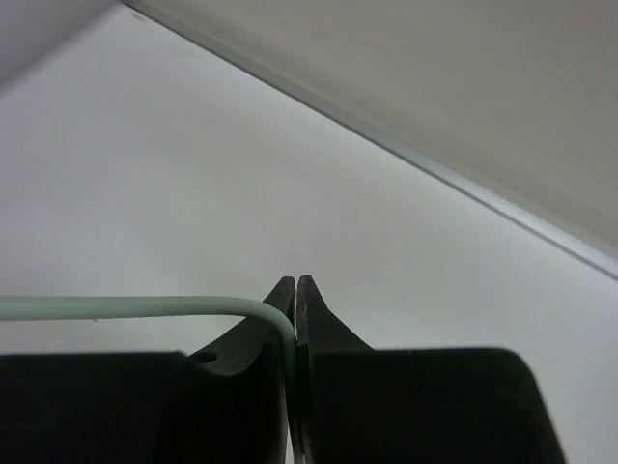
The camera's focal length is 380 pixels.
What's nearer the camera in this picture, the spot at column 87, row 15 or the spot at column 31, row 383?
The spot at column 31, row 383.

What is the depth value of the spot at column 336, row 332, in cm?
About 9.0 cm.

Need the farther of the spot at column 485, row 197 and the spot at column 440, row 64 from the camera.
The spot at column 485, row 197.

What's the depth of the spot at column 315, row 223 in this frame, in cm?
About 51.4 cm.

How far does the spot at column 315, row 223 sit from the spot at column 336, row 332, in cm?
About 42.6 cm.

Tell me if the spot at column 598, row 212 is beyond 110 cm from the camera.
No.

